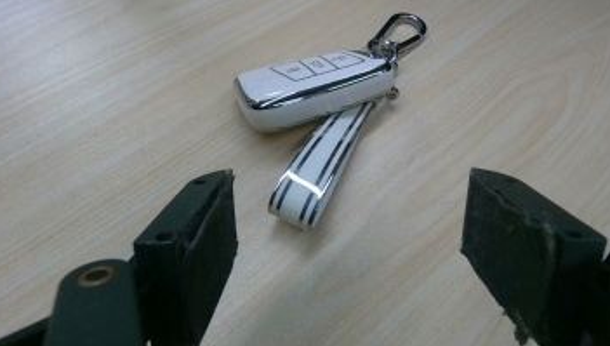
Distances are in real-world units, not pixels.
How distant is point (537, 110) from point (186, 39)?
0.18m

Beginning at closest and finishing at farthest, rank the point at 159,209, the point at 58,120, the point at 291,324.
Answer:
the point at 291,324
the point at 159,209
the point at 58,120

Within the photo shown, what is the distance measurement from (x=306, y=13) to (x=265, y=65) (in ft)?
0.16

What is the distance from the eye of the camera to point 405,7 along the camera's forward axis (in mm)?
221

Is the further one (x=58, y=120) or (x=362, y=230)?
(x=58, y=120)

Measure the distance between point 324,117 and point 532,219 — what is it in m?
0.12

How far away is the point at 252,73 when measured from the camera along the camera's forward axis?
0.17 metres

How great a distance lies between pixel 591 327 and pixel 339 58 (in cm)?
13.6

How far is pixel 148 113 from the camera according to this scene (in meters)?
0.18

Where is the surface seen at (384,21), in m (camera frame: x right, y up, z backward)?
(0.046, 0.087, -0.214)

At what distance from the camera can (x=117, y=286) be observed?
6.4cm

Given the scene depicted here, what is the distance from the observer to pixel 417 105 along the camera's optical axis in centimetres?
18.2

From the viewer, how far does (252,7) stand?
0.22 meters

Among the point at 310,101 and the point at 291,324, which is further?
the point at 310,101

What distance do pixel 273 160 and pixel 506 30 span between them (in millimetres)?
161

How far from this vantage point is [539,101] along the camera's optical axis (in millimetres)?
185

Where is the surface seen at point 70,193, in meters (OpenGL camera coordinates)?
(-0.094, -0.008, -0.155)

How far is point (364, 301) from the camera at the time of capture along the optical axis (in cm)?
13.5

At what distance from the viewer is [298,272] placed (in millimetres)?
140

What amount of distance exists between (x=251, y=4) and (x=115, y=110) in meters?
0.10

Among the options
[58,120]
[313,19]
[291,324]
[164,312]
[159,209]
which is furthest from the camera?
[313,19]

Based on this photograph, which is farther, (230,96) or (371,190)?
(230,96)

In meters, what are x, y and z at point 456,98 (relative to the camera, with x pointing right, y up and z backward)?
(0.076, 0.037, -0.185)
